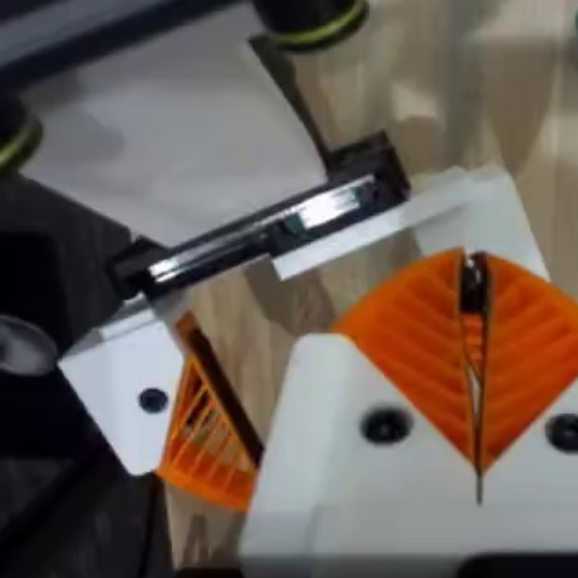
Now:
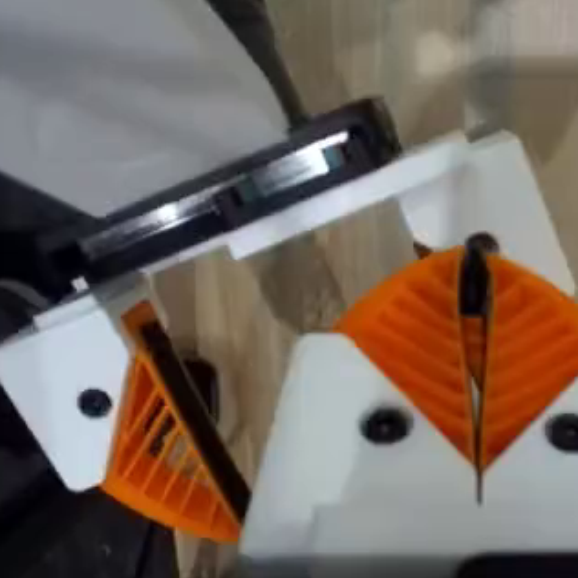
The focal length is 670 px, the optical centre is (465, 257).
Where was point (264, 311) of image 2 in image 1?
[255, 313]
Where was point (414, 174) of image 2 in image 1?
[428, 208]
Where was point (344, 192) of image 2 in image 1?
[371, 224]
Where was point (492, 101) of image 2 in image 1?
[464, 120]
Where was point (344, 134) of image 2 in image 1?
[371, 176]
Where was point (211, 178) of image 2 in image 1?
[264, 213]
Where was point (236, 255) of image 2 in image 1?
[283, 275]
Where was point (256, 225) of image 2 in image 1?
[300, 251]
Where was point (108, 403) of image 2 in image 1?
[165, 400]
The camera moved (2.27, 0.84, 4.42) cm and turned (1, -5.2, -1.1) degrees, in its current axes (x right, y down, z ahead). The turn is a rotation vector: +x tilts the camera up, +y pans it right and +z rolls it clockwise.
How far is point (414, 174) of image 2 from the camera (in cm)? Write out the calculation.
In image 1: (428, 208)
Lens distortion: small
Without the rotation = (428, 208) rotated by (-1, 5.2, 1.1) degrees = (490, 220)
Parallax in x = 490 - 414 = 76 px
Pixels from centre = 490 - 465 = 25 px
Depth = (focal length × move right - pixels from centre × move ahead) / parallax = (670 × 2.27 - 25 × 4.42) / 76 = (1520.9 - 110.5) / 76 = 1410.4 / 76 = 18.6 cm
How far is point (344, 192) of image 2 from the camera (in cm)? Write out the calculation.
In image 1: (371, 224)
Lens distortion: small
Without the rotation = (371, 224) rotated by (-1, 5.2, 1.1) degrees = (433, 235)
Parallax in x = 433 - 344 = 89 px
Pixels from centre = 433 - 465 = -32 px
Depth = (focal length × move right - pixels from centre × move ahead) / parallax = (670 × 2.27 - (-32) × 4.42) / 89 = (1520.9 - (-141.44)) / 89 = 1662.34 / 89 = 18.7 cm
